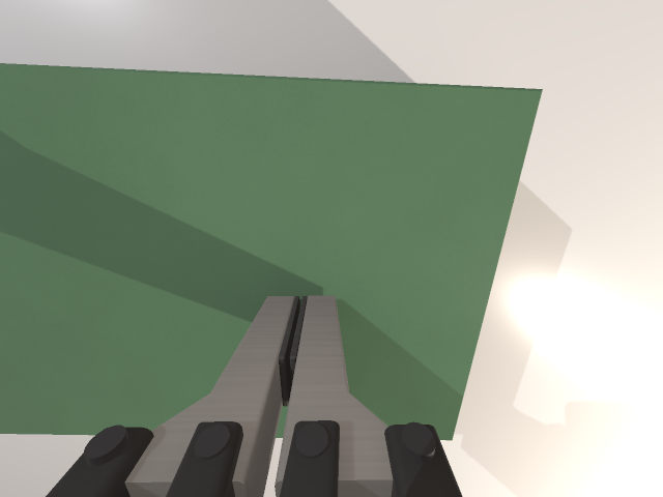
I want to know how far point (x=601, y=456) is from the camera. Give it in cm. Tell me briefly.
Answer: 17.9cm, roughly.
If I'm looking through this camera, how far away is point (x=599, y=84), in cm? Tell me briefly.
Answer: Point (x=599, y=84) sits about 10.8cm away.
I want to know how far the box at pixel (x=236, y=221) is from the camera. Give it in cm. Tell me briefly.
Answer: 7.6cm or so.
